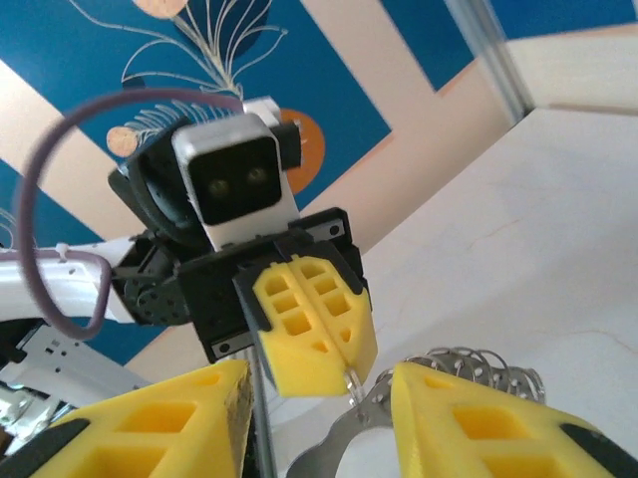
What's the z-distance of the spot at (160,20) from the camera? 60.8 cm
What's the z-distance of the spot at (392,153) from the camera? 77.5 cm
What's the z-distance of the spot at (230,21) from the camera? 63.1 cm
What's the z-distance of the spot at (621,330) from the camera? 37.6 cm
